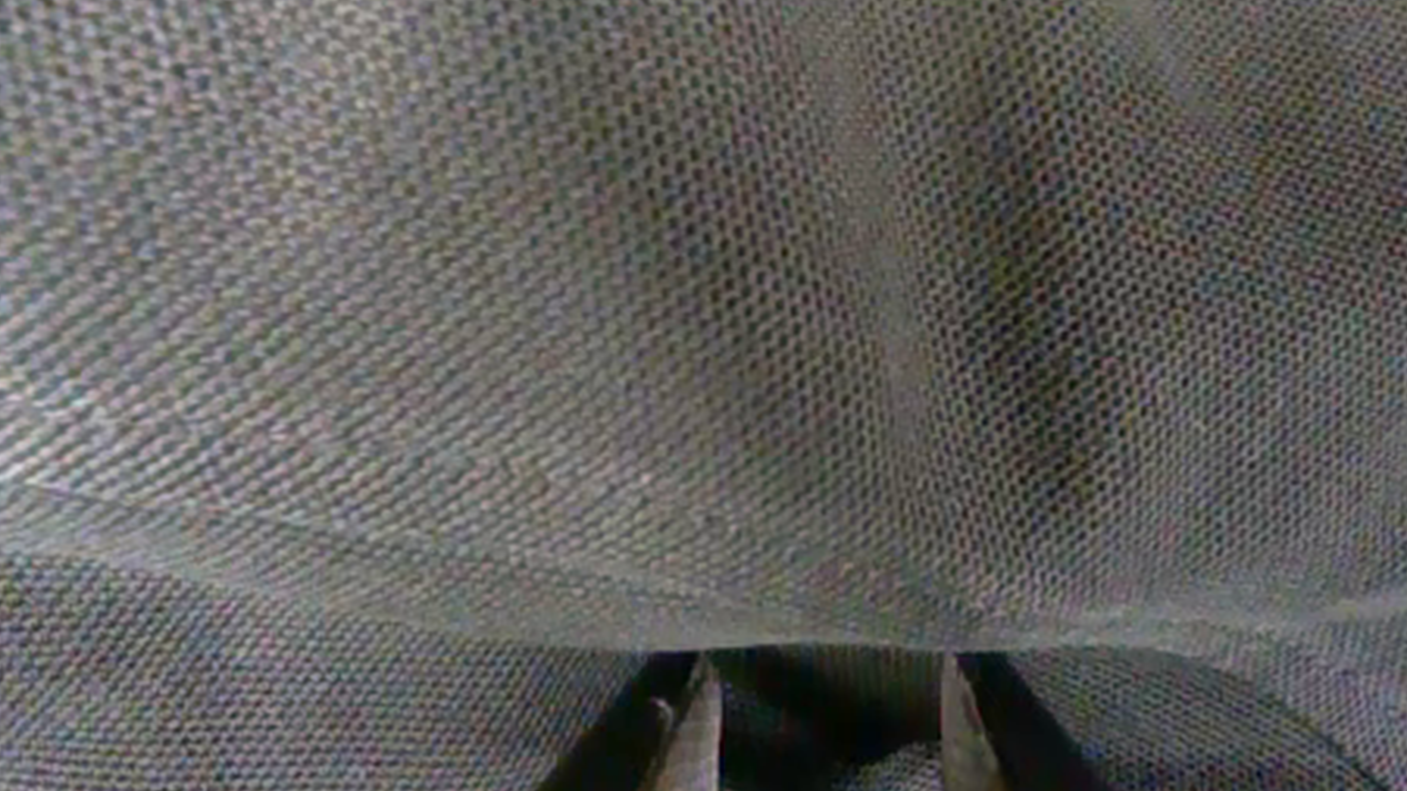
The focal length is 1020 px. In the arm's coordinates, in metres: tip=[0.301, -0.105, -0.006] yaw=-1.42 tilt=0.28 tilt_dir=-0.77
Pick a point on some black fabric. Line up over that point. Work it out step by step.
Black fabric: at (633, 204)
Going straight down, the gripper lands at: (811, 640)
Gap right in the picture ≈ -0.015 m
Gap up in the picture ≈ 0.047 m
Picture right, in the arm's axes = (cos(yaw), sin(yaw)) = (cos(-1.42), sin(-1.42)) = (0.150, -0.989)
Picture up, in the arm's axes = (-sin(yaw), cos(yaw)) = (0.989, 0.150)
Move = gap right * picture right + gap up * picture up = -0.015 * (0.150, -0.989) + 0.047 * (0.989, 0.150) = (0.044, 0.022) m
Goal = tip + move = (0.301, -0.105) + (0.044, 0.022) = (0.345, -0.083) m
Length of the move = sqrt(0.044^2 + 0.022^2) = 0.049 m
Lined up already (within 0.02 m)? 0.049 >= 0.02, so no
